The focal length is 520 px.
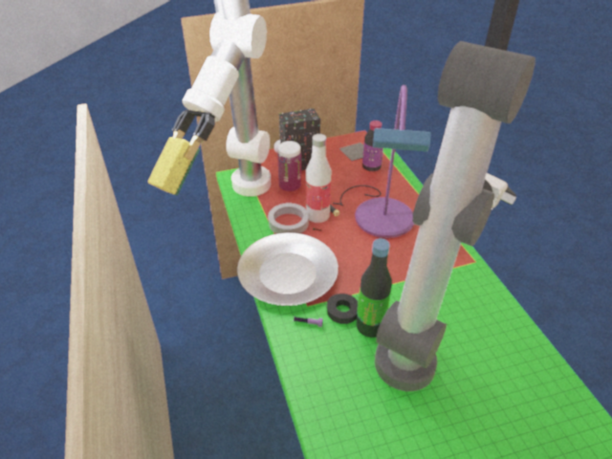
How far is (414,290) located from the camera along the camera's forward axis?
87.1 cm

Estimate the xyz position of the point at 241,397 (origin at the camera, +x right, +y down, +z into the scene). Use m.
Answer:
(-0.219, 0.569, 1.770)

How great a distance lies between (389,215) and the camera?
1.328 metres

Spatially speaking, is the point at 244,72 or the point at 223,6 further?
the point at 244,72

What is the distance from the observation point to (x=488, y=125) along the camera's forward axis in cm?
71.3

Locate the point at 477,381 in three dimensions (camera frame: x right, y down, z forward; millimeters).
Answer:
(320, 283, 996)

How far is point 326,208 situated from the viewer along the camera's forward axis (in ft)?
4.322

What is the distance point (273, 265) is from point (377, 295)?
0.315m

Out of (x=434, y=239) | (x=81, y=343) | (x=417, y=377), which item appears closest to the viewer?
(x=81, y=343)

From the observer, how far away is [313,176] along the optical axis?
4.089ft

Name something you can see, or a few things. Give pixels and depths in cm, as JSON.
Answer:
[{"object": "sponge", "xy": [172, 166], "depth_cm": 99.8}, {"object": "bottle", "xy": [374, 291], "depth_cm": 97.7}]

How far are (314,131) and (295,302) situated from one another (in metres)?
0.533

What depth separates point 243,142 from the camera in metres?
1.324

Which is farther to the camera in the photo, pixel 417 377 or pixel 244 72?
pixel 244 72

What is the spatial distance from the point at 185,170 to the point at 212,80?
0.183 m

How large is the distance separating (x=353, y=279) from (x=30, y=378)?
1.321m

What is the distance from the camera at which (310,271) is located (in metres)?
1.202

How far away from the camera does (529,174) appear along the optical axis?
2.731 meters
